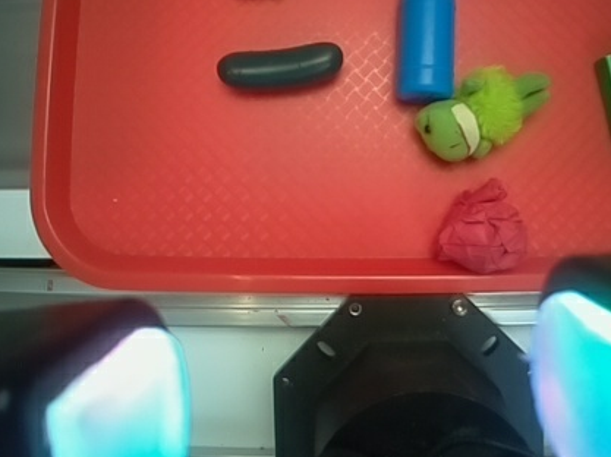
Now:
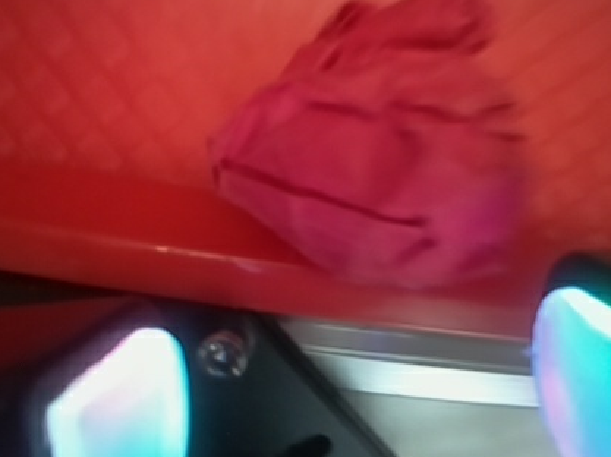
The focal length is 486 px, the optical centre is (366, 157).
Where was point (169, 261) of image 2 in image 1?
[427, 279]
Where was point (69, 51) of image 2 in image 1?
[374, 220]
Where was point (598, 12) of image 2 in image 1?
[546, 175]
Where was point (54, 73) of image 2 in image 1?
[370, 228]
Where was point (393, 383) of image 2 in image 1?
[504, 320]
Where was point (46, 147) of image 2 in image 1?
[369, 254]
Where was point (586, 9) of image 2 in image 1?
[542, 175]
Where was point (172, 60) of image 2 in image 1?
[408, 218]
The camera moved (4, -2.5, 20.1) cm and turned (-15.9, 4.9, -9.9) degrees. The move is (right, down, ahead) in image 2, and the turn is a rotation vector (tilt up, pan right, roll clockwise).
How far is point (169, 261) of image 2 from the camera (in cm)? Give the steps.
Match in image 1: (427, 279)
Lens distortion: small
With the camera's turn undone = (427, 279) rotated by (15.9, -4.9, 9.9) degrees = (374, 147)
Shift in x = 374 - 169 = 205 px
Pixels from centre = 374 - 366 = 8 px
Depth = (focal length * move right - pixels from centre * move ahead) / shift = (486 * 4 - 8 * 20.1) / 205 = (1944 - 160.8) / 205 = 1783.2 / 205 = 8.7 cm
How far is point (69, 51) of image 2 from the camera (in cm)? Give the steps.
Match in image 1: (374, 220)
Lens distortion: too large to triangulate
Depth ≈ 9.5 cm
